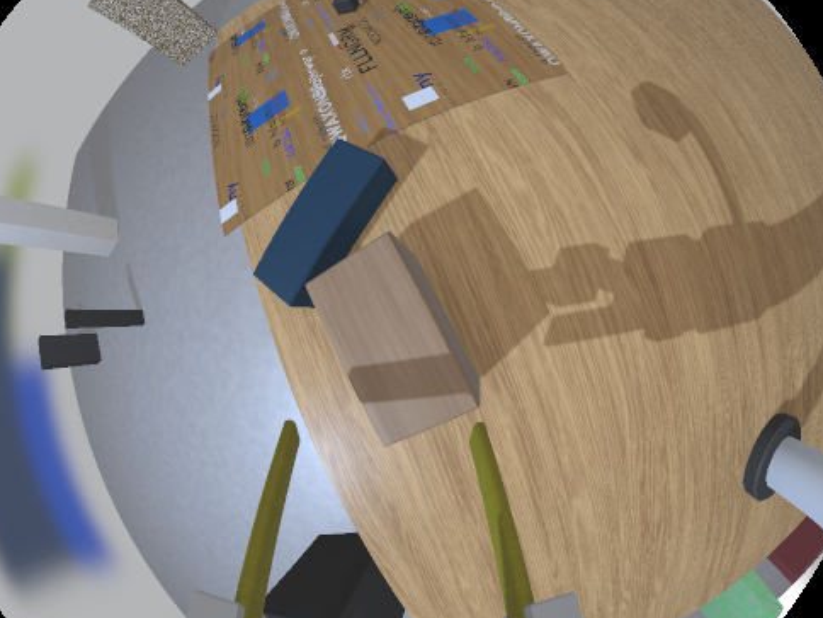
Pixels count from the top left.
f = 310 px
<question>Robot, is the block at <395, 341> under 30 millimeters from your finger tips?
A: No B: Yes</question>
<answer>A: No</answer>
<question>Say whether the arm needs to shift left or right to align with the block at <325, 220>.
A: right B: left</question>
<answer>B: left</answer>
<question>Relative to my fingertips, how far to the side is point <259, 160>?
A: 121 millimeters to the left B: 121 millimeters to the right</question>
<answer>A: 121 millimeters to the left</answer>
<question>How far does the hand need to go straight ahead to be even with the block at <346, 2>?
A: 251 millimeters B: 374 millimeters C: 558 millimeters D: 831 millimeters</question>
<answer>A: 251 millimeters</answer>
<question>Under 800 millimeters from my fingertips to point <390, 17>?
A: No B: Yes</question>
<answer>B: Yes</answer>
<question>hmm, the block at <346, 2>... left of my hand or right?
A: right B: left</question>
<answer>B: left</answer>
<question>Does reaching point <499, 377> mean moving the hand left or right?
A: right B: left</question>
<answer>A: right</answer>
